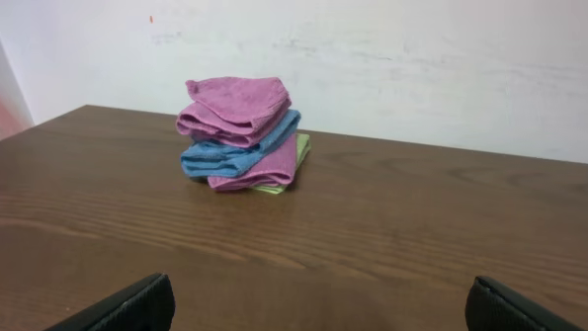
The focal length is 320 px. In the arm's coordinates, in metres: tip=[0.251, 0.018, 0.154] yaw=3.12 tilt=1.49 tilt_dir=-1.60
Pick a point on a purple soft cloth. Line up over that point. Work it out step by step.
Purple soft cloth: at (272, 172)
Going straight down, the gripper lands: below the image
Error right in the image ≈ -0.047 m
Error up in the image ≈ 0.290 m
Image right, in the arm's axes = (cos(yaw), sin(yaw)) = (cos(3.12), sin(3.12)) = (-1.000, 0.022)
Image up, in the arm's axes = (-sin(yaw), cos(yaw)) = (-0.022, -1.000)
Move = error right · image right + error up · image up = -0.047 · (-1.000, 0.022) + 0.290 · (-0.022, -1.000) = (0.041, -0.291) m
Target = tip + move = (0.251, 0.018) + (0.041, -0.291) = (0.292, -0.273) m
Distance to move = √(0.041² + (-0.291)²) = 0.294 m
Lined up before moving (within 0.02 m)? 0.294 ≥ 0.02, so no
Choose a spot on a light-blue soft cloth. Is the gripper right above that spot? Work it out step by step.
Light-blue soft cloth: at (210, 158)
Going straight down, the gripper lands: below the image
Error right in the image ≈ -0.125 m
Error up in the image ≈ 0.295 m
Image right, in the arm's axes = (cos(yaw), sin(yaw)) = (cos(3.12), sin(3.12)) = (-1.000, 0.022)
Image up, in the arm's axes = (-sin(yaw), cos(yaw)) = (-0.022, -1.000)
Move = error right · image right + error up · image up = -0.125 · (-1.000, 0.022) + 0.295 · (-0.022, -1.000) = (0.119, -0.298) m
Target = tip + move = (0.251, 0.018) + (0.119, -0.298) = (0.370, -0.280) m
Distance to move = √(0.119² + (-0.298)²) = 0.321 m
Lined up (within 0.02 m)? 0.321 ≥ 0.02, so no
